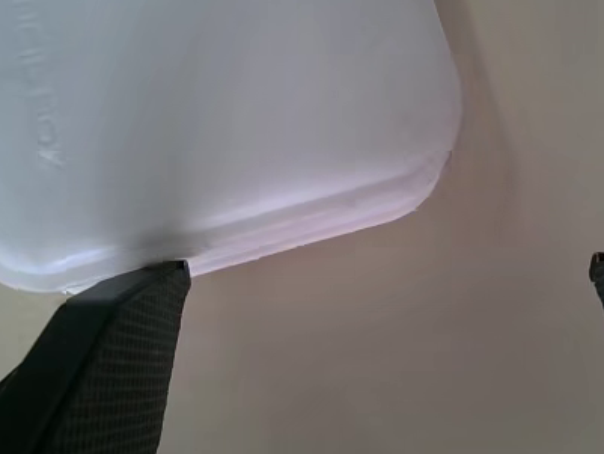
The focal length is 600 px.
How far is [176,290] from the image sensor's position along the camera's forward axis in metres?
0.086

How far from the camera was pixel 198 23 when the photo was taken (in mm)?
98

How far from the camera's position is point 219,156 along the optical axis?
0.095 metres

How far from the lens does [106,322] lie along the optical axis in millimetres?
71

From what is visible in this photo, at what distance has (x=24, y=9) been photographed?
0.328 ft

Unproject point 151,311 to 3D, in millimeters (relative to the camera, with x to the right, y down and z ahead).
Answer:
(-21, 12, 84)

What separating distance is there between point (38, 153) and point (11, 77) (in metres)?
0.014

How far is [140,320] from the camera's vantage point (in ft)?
0.261

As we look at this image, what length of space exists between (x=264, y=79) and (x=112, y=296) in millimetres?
42

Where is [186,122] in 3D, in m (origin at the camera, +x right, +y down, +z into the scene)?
(-0.018, -0.017, 0.096)

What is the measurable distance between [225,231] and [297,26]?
0.036 meters

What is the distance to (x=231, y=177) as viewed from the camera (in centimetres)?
9.4

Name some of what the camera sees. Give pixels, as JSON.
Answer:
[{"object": "box", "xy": [176, 42]}]

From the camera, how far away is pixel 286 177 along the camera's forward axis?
0.094 m
